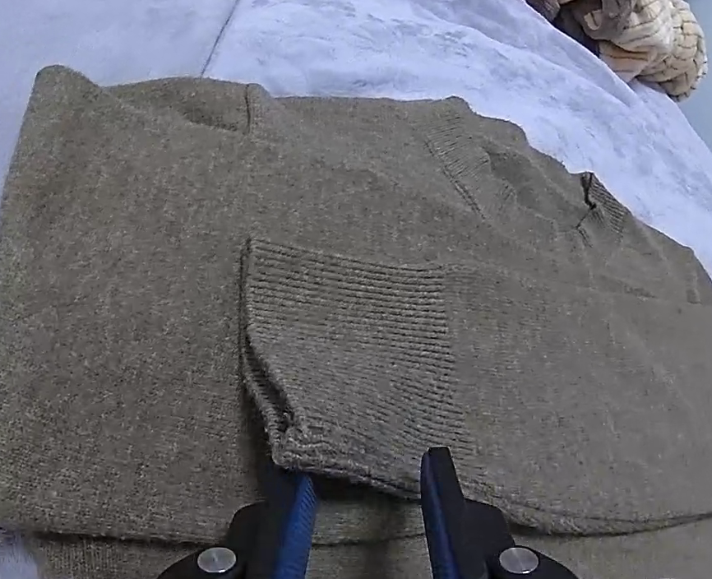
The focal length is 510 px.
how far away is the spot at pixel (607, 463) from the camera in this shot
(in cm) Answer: 18.1 centimetres
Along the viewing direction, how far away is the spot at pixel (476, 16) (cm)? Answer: 41.3 centimetres
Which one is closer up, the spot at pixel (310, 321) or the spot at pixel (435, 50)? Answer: the spot at pixel (310, 321)
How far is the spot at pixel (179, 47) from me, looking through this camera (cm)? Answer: 22.1 centimetres
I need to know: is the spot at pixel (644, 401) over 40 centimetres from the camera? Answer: no
